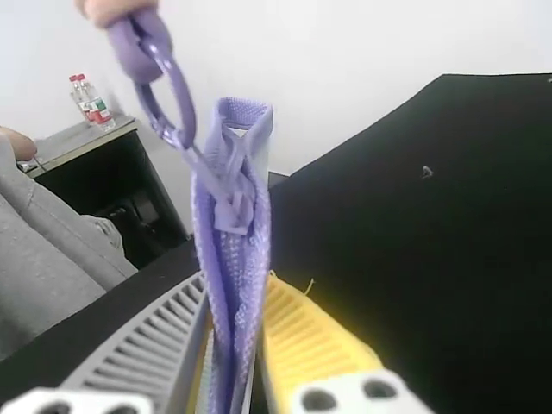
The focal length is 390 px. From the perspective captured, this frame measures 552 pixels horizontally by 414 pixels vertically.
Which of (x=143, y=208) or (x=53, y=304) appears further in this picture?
(x=143, y=208)

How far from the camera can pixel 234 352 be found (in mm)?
105

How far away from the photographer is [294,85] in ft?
3.216

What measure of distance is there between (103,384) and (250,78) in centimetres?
107.2

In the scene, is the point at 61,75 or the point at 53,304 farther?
the point at 61,75

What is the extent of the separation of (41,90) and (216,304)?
1823 mm

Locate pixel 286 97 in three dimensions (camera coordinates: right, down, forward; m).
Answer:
(0.055, -0.270, 1.023)

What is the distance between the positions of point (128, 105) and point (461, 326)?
5.528ft

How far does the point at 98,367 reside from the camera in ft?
0.269

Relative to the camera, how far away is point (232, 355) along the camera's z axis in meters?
0.105

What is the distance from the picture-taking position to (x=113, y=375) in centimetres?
8.1

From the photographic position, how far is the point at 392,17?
0.718 meters

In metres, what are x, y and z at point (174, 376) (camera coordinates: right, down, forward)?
(-0.019, 0.037, 0.083)

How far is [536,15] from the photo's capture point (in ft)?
1.843

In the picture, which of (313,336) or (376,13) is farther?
(376,13)

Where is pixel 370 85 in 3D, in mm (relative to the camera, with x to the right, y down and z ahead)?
(220, -244, 829)

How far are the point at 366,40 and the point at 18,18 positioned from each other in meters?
1.411

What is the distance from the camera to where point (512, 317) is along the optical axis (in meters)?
0.272

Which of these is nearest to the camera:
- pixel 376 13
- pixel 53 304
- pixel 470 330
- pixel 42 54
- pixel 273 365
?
pixel 273 365

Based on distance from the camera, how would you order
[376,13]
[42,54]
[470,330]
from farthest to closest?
[42,54] → [376,13] → [470,330]

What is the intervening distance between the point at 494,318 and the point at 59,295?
50.0 centimetres

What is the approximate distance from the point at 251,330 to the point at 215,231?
28 millimetres

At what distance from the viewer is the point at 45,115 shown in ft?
5.418
